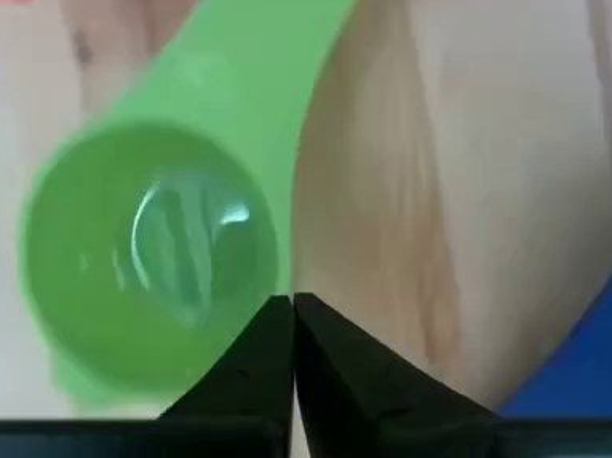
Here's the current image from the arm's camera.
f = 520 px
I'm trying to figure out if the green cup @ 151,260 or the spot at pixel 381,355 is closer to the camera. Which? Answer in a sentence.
Measured from the camera, the closer of the green cup @ 151,260 and the spot at pixel 381,355 is the spot at pixel 381,355.
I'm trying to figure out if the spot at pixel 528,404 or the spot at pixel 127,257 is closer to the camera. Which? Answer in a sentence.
Measured from the camera, the closer of the spot at pixel 528,404 and the spot at pixel 127,257 is the spot at pixel 528,404.
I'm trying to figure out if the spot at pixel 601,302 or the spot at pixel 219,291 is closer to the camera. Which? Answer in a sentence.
Measured from the camera, the closer of the spot at pixel 601,302 and the spot at pixel 219,291 is the spot at pixel 601,302.
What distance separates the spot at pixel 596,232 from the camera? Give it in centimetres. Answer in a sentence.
Measured from the camera, the spot at pixel 596,232 is 14.7 cm away.
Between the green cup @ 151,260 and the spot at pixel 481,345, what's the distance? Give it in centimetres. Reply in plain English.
Straight-line distance, the green cup @ 151,260 to the spot at pixel 481,345: 10.1 cm.
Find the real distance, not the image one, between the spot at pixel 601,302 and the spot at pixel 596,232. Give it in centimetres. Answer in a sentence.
The spot at pixel 596,232 lies at a distance from the spot at pixel 601,302 of about 2.3 cm.
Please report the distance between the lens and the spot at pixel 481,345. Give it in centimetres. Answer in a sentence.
The spot at pixel 481,345 appears at a camera distance of 15.2 cm.
